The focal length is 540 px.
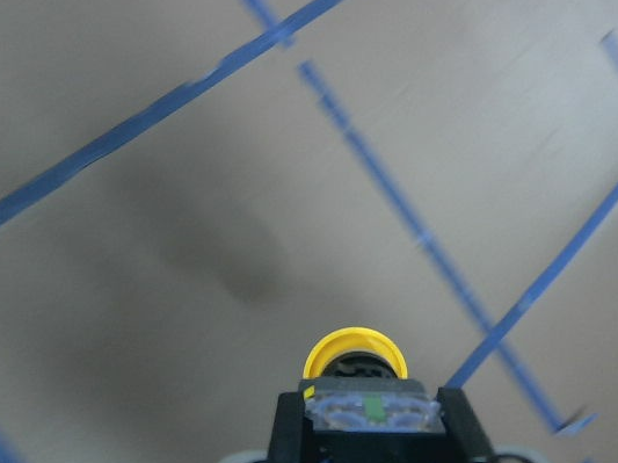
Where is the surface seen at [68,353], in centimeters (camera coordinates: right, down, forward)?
(-12.0, 6.1, 27.4)

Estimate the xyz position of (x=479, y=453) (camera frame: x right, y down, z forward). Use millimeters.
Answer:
(38, 50, 120)

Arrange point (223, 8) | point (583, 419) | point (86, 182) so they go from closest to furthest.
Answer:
point (86, 182) < point (223, 8) < point (583, 419)

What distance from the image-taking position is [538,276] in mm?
364

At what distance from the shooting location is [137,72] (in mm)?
298

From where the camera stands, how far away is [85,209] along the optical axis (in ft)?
0.93

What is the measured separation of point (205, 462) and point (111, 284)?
10.8cm

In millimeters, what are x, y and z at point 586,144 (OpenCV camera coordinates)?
(205, -64, 391)

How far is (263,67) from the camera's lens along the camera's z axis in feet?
1.05

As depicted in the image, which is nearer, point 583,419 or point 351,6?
point 351,6

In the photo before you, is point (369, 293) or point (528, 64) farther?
point (528, 64)

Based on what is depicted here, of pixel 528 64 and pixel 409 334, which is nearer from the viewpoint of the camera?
pixel 409 334

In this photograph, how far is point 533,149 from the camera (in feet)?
1.23

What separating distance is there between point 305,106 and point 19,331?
195 mm

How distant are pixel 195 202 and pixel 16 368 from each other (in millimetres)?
119

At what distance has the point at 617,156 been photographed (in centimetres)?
39.9

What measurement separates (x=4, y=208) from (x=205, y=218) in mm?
98

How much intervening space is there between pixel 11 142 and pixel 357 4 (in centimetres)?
21.7

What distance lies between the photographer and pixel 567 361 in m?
0.36

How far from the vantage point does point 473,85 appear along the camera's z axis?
1.191 ft

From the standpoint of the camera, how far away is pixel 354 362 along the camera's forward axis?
19.8 centimetres

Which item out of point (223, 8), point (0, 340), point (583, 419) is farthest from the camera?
point (583, 419)

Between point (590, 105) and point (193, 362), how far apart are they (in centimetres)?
33.6
